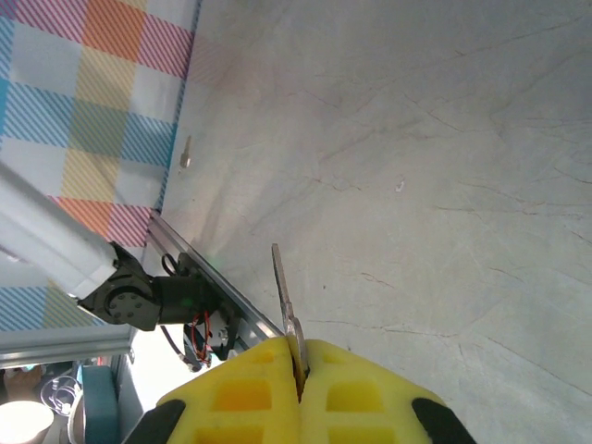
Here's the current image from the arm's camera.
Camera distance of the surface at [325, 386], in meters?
about 0.070 m
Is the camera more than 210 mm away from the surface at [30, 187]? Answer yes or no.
yes
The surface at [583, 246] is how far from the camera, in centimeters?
about 17.2 cm
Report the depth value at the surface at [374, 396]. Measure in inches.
about 2.7 in
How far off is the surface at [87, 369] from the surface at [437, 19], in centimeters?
about 92.3 cm
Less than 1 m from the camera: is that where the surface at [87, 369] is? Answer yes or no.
yes
